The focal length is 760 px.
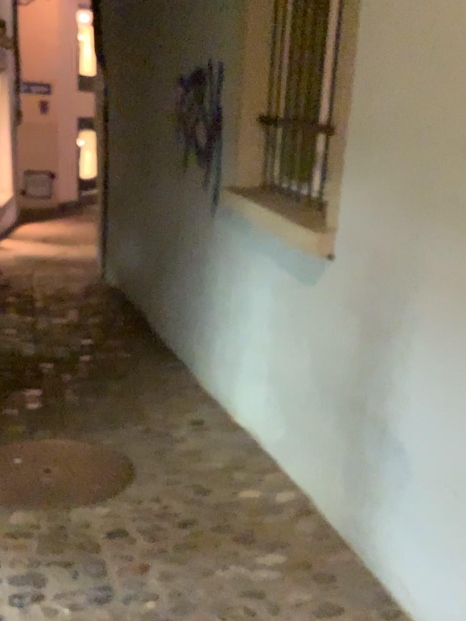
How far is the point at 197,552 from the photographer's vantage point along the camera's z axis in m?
2.50

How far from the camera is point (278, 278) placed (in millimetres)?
3371

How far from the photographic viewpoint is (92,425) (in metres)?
3.62

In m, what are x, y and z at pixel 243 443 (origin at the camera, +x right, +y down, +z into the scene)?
(0.05, 0.61, 3.47)

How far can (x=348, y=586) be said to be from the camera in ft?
7.49

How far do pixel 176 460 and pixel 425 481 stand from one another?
1389 millimetres

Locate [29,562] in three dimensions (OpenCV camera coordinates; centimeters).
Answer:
(-65, 80, 238)

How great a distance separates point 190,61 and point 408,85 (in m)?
2.72

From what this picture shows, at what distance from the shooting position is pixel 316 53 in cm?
329

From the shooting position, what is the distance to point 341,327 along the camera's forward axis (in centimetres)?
267

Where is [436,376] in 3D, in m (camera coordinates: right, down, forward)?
(0.55, 0.18, 2.06)

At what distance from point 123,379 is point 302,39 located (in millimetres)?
2045

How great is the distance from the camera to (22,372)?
431 centimetres

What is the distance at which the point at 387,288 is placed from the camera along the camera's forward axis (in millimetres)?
2346

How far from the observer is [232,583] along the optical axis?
2316mm

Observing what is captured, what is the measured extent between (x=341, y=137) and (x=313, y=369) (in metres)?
0.87

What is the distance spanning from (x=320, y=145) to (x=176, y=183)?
215 cm

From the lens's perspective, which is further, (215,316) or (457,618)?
(215,316)

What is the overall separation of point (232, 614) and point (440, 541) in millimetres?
629
